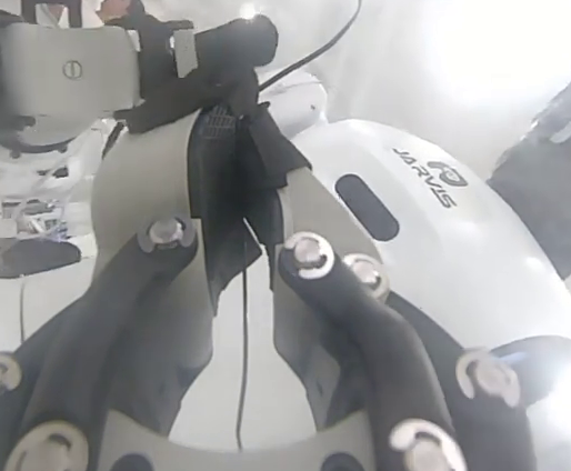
I need the actual distance from the spot at pixel (386,133) to the spot at pixel (548,171), not the on-screen one.
A) 14.0 cm B) 28.4 cm C) 19.9 cm
C
Is the spot at pixel (169,226) nearer to the point the photo was taken from than the spot at pixel (404,180)?
A) No B) Yes
B
How far off is the spot at pixel (548,171) from whoever took this picture?
A) 53.2 cm B) 37.2 cm
A
What depth does the camera see the spot at pixel (386,133) at?
A) 72.7 cm B) 44.8 cm
B
distance from camera to the spot at pixel (159,330)?
A) 5.2 cm B) 15.3 cm C) 9.0 cm
C
From the camera's point of view, which is nearer: the spot at pixel (454,393) or the spot at pixel (481,309)?
A) the spot at pixel (481,309) B) the spot at pixel (454,393)
B
How far is the spot at pixel (454,393) located from the spot at pixel (404,180)?
A) 21.9 cm B) 33.7 cm
B
Based on this photo, what's the distance between the spot at pixel (159,330) and the spot at pixel (169,226)?
A) 4.1 cm B) 1.9 cm
B
